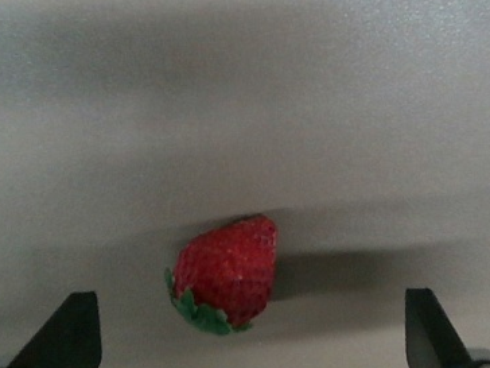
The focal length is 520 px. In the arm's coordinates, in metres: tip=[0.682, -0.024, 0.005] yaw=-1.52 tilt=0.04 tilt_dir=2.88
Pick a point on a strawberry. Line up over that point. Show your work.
Strawberry: pixel (225, 272)
Where the gripper would land: (253, 298)
Offset right in the image ≈ -0.007 m
Offset up in the image ≈ 0.011 m
Image right, in the arm's axes = (cos(yaw), sin(yaw)) = (cos(-1.52), sin(-1.52)) = (0.051, -0.999)
Image up, in the arm's axes = (-sin(yaw), cos(yaw)) = (0.999, 0.051)
Move = offset right × image right + offset up × image up = -0.007 × (0.051, -0.999) + 0.011 × (0.999, 0.051) = (0.011, 0.008) m
Goal = tip + move = (0.682, -0.024) + (0.011, 0.008) = (0.693, -0.016) m
Length of the move = √(0.011² + 0.008²) = 0.014 m
Lined up already (within 0.02 m)? 0.014 < 0.02, so yes
